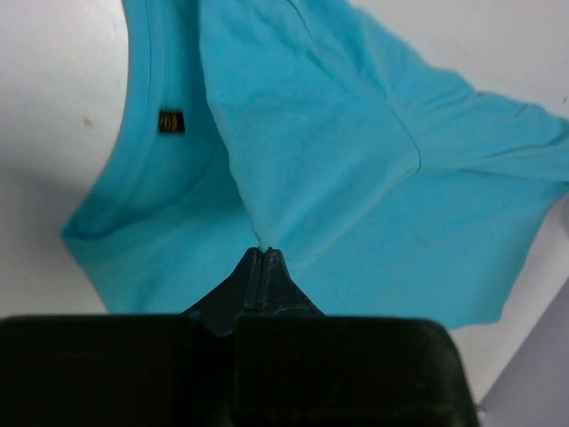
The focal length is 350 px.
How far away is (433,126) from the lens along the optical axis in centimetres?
31.5

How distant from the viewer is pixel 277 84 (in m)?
0.238

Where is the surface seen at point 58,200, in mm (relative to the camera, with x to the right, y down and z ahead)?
(-137, -10, 216)

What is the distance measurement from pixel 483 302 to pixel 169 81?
559 mm

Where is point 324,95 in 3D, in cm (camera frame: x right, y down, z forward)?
(3.4, -8.8, 25.4)

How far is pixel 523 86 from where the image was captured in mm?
386

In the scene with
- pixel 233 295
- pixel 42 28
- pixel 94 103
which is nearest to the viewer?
pixel 233 295

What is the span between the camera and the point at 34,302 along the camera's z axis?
0.233m

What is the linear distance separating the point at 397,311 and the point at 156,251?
31.3cm

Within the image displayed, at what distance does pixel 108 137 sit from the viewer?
0.215 m

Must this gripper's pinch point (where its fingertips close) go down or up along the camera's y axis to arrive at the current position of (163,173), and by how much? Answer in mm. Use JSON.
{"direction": "up", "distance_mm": 47}

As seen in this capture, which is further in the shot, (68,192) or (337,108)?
(337,108)

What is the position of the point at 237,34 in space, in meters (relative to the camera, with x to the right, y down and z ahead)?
(-0.025, -0.117, 0.221)

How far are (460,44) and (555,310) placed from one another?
0.659m

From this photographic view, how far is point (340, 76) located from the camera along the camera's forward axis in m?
0.258

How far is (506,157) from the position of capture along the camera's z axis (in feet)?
1.223

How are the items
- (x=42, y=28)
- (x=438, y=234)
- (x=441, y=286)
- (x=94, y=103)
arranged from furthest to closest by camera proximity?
(x=441, y=286) > (x=438, y=234) > (x=94, y=103) > (x=42, y=28)

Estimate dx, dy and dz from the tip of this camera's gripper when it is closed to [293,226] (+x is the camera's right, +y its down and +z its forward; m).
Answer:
(0.015, -0.011, 0.068)

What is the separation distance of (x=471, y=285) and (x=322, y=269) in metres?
0.294

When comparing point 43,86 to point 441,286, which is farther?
point 441,286

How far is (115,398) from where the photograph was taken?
0.029 m

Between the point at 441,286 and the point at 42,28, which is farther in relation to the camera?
the point at 441,286

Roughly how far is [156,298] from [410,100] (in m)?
0.265

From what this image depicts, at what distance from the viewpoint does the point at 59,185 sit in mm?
212

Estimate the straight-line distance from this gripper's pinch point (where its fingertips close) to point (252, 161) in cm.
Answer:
8.1

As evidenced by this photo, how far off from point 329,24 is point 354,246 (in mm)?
205

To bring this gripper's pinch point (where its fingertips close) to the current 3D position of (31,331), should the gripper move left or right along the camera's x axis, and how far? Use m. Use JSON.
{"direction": "left", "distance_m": 0.018}
